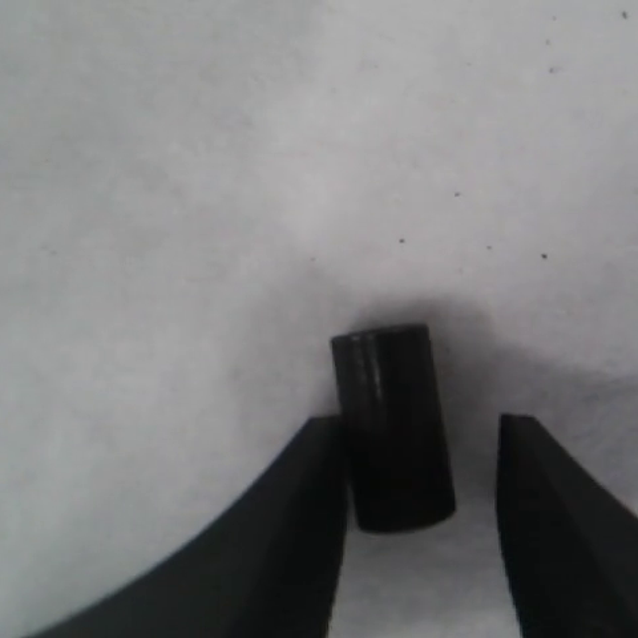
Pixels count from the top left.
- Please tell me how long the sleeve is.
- about 3.4 cm
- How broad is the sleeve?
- about 1.7 cm
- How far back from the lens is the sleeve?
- about 10.9 cm
